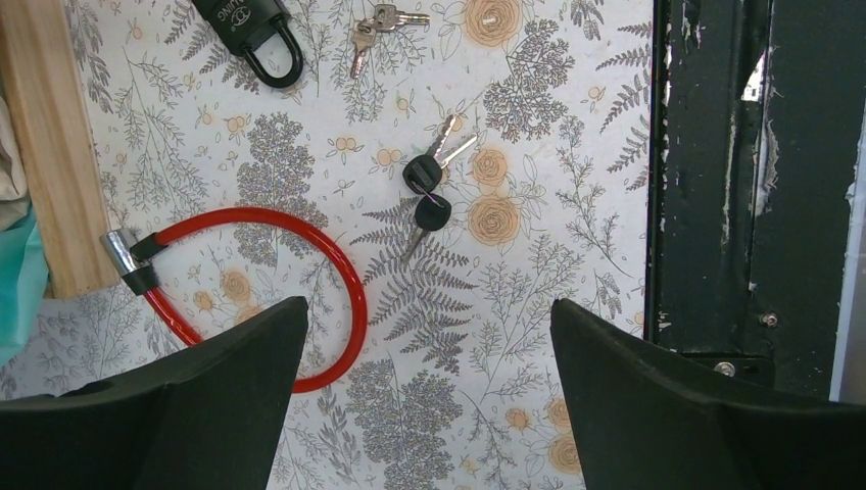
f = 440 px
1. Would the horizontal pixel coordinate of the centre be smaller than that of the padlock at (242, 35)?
no
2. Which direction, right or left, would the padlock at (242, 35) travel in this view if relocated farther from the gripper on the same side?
left
